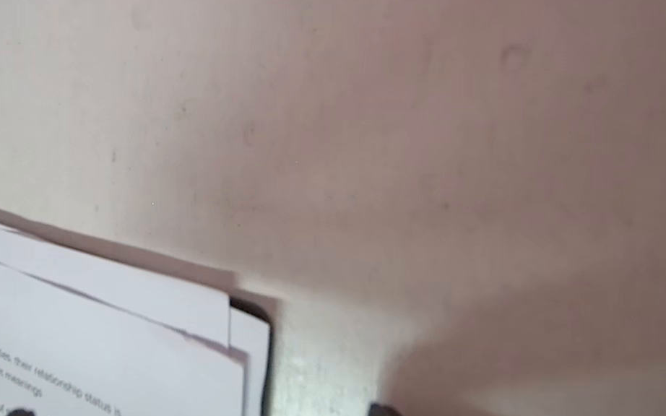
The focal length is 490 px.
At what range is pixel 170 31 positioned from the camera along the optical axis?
0.343ft

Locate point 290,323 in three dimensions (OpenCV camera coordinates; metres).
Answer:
(-0.010, 0.024, 0.112)

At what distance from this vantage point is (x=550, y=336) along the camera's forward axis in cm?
9.9

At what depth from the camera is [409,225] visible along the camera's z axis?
10.1cm

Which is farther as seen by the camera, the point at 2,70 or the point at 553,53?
the point at 2,70

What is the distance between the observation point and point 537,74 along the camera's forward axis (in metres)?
0.09

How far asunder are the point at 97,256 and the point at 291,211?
58 mm

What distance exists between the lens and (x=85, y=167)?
11.8 cm

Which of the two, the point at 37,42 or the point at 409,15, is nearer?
the point at 409,15

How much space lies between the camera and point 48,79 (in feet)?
0.38

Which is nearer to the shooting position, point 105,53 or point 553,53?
point 553,53

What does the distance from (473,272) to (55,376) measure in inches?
4.72

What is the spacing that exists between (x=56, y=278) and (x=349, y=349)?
8.5 cm

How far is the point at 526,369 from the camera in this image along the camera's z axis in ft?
0.33

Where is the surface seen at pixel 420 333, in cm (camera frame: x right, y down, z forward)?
(1.5, 2.2, 10.5)

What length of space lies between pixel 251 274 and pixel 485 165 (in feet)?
0.17

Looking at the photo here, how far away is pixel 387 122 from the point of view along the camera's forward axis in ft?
0.32

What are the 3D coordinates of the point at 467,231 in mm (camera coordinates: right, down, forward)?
(23, 3, 99)

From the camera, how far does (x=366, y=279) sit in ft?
0.35

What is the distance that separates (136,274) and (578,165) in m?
0.10

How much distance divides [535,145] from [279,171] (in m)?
0.05
